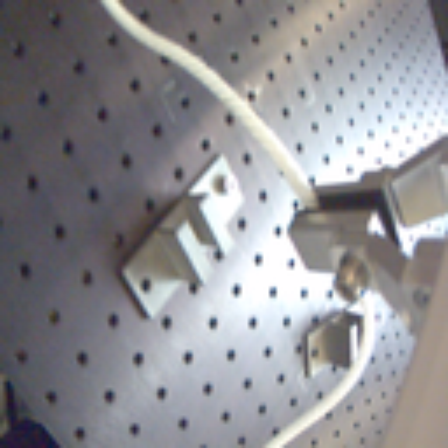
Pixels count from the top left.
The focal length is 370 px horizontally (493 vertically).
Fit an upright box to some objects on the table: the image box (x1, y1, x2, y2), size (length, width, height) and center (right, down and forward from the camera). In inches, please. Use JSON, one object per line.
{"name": "white plastic bracket", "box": [122, 158, 242, 318], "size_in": [3.4, 1.2, 1.1], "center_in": [-0.7, 0.2, 8.6]}

